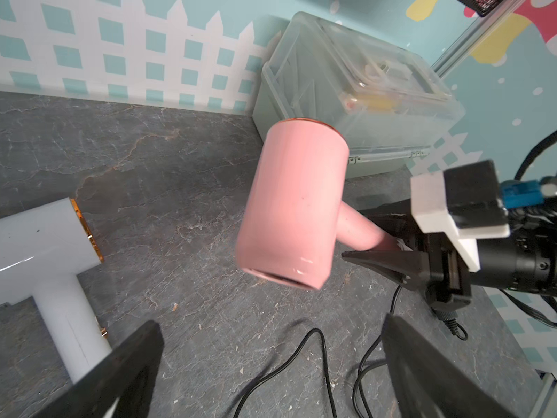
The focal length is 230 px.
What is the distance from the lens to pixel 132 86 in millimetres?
410

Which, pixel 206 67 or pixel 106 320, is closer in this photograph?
pixel 106 320

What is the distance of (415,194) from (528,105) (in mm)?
655

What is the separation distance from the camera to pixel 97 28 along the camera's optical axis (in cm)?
32.5

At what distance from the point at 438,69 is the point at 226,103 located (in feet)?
1.996

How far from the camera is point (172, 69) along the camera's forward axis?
413 millimetres

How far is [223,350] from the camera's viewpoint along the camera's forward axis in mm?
294

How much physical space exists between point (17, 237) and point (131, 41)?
1.028 feet

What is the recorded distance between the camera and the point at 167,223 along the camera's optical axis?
1.091ft

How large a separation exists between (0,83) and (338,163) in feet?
1.671

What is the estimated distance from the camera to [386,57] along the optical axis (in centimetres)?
44.1

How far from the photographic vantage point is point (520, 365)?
1.781ft

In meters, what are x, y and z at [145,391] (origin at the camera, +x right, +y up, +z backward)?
(-0.047, -0.060, -0.082)

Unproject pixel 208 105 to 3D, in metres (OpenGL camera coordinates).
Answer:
(-0.154, 0.214, -0.502)

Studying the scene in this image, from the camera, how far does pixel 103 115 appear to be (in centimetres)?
36.1

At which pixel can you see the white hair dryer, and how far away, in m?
(16,245), 0.195 m

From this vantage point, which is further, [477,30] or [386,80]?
[477,30]

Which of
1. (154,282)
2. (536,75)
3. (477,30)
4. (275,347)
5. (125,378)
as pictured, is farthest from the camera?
(477,30)
